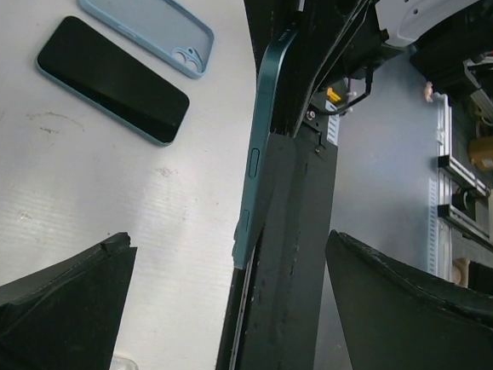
**Gripper fingertips to the blue case near <148, 17>, straight line: at most 20cm? Write 1 for yes and 0 for no.**
0

**Is the tool center point of the end effector to the left of the phone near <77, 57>? Write 1 for yes and 0 for no.**
0

